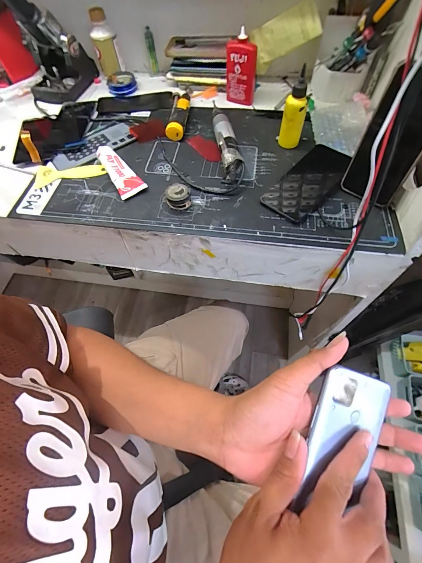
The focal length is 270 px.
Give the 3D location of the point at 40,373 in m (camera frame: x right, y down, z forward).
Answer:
(-0.146, 0.079, 0.236)

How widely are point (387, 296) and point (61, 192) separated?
0.683 m

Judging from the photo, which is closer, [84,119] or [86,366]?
[86,366]

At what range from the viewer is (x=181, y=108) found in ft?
1.741

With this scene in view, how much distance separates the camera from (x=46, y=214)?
1.407 feet

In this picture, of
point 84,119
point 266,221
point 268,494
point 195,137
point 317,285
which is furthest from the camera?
point 84,119

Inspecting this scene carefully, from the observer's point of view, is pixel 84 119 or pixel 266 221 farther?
pixel 84 119

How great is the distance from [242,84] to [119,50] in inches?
10.96

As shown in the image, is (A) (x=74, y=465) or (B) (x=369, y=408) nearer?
(A) (x=74, y=465)

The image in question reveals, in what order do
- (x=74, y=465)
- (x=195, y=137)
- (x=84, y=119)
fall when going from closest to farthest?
1. (x=74, y=465)
2. (x=195, y=137)
3. (x=84, y=119)

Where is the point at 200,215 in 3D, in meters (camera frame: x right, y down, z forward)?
(-0.016, -0.101, 0.424)

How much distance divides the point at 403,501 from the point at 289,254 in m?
0.649

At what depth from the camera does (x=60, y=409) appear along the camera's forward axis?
0.660 feet

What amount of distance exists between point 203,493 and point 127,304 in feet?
3.144

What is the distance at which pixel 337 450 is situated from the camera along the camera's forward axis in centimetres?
23.2

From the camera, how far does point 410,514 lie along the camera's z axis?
0.595 metres

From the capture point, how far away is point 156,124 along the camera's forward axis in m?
0.551

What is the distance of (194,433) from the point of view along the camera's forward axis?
9.83 inches

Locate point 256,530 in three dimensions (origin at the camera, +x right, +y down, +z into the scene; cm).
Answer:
(3.3, 18.1, 20.1)

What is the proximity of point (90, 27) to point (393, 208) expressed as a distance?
0.634m

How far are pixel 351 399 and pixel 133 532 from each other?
21.9 cm

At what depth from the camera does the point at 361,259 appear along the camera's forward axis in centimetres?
38.9

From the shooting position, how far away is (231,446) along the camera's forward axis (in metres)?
0.234
